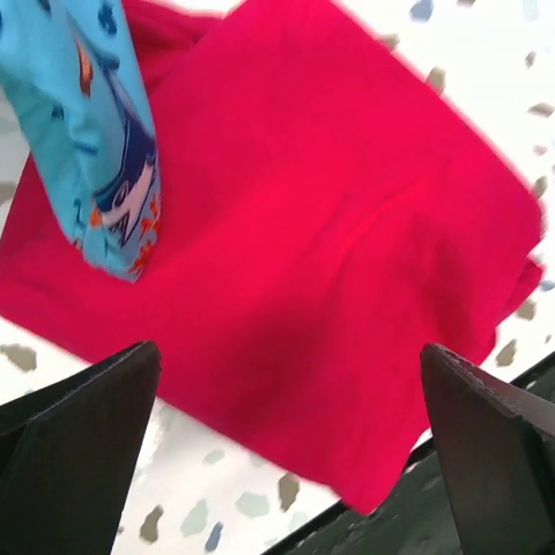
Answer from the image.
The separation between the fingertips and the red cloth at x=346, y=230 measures 4.2 in.
